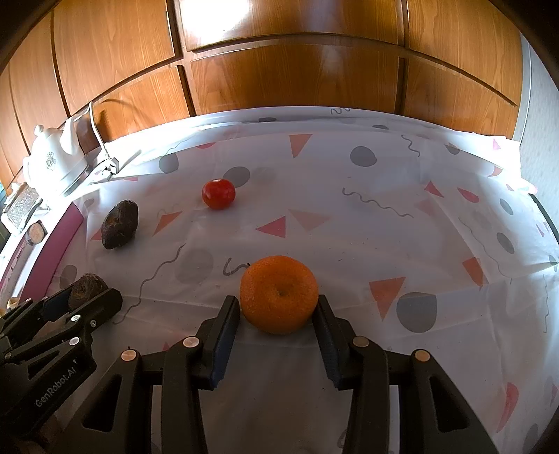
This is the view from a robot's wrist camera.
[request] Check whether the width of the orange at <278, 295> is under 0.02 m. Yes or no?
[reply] No.
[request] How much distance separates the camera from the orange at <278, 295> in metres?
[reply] Roughly 0.101 m.
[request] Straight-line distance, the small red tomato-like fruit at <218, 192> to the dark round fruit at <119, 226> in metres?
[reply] Roughly 0.095 m.
